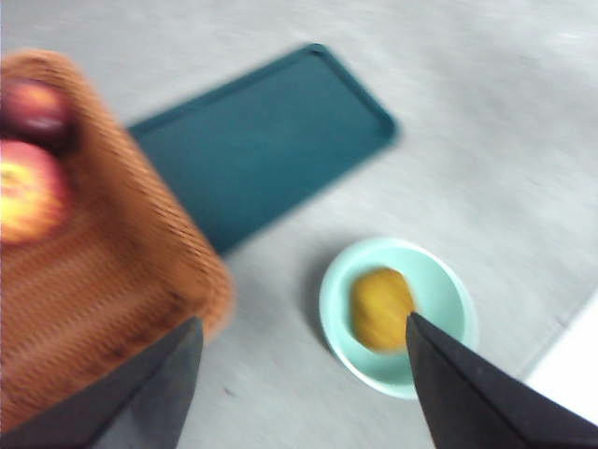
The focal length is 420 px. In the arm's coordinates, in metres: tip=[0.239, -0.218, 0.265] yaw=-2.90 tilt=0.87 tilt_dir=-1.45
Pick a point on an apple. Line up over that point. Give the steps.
Apple: at (35, 203)
Spot straight below the gripper: (265, 412)
Gap right in the image: about -0.171 m
Gap up in the image: about 0.127 m
Image right, in the arm's axes = (cos(yaw), sin(yaw)) = (cos(-2.90), sin(-2.90)) = (-0.971, -0.239)
Image up, in the arm's axes = (-sin(yaw), cos(yaw)) = (0.239, -0.971)
Move = gap right * image right + gap up * image up = -0.171 * (-0.971, -0.239) + 0.127 * (0.239, -0.971) = (0.196, -0.082) m
New position = tip + move = (0.239, -0.218) + (0.196, -0.082) = (0.435, -0.300) m
Distance to move = sqrt(0.196^2 + (-0.082)^2) = 0.212 m
Lined up to begin with (within 0.02 m)? 0.212 >= 0.02, so no
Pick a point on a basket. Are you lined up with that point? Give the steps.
Basket: at (92, 294)
Spot straight below the gripper: (265, 412)
Gap right in the image: about -0.141 m
Gap up in the image: about 0.083 m
Image right, in the arm's axes = (cos(yaw), sin(yaw)) = (cos(-2.90), sin(-2.90)) = (-0.971, -0.239)
Image up, in the arm's axes = (-sin(yaw), cos(yaw)) = (0.239, -0.971)
Move = gap right * image right + gap up * image up = -0.141 * (-0.971, -0.239) + 0.083 * (0.239, -0.971) = (0.157, -0.047) m
New position = tip + move = (0.239, -0.218) + (0.157, -0.047) = (0.396, -0.265) m
Distance to move = sqrt(0.157^2 + (-0.047)^2) = 0.164 m
Lined up (within 0.02 m)? 0.164 >= 0.02, so no
